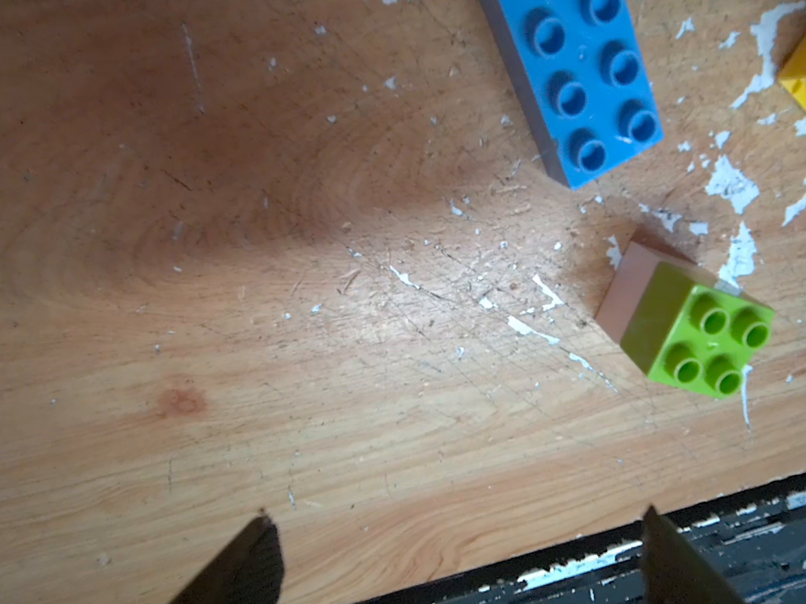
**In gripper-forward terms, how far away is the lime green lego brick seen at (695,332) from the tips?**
2.2 inches

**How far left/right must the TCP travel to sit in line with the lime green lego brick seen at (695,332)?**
right by 2.9 inches

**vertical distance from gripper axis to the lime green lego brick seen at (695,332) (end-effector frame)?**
up by 0.4 inches

